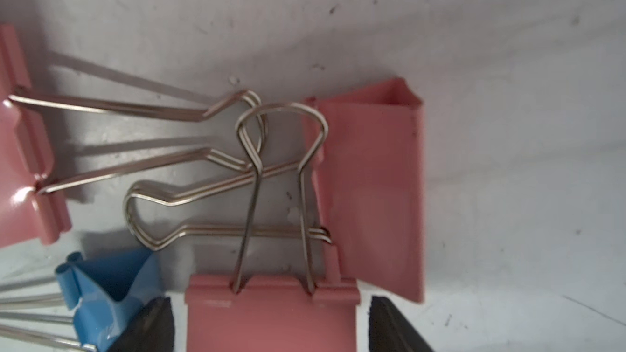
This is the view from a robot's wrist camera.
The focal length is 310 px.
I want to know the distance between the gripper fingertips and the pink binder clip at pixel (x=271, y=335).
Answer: 0.5 cm.
